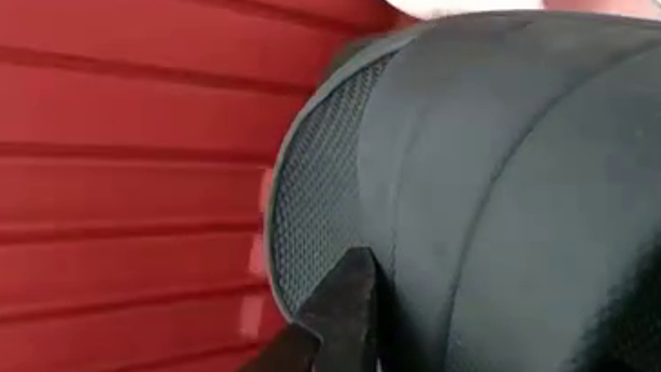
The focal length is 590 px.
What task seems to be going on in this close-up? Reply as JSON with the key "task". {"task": "handling a slide sandal"}
Need to know if the black slide at <583, 234> is further from the camera than pixel <108, 48>. (yes/no) no
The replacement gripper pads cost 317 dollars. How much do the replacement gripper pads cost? The replacement gripper pads cost 317 dollars.
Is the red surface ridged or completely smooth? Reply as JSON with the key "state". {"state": "ridged"}
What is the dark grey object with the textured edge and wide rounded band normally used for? Wearing on the foot
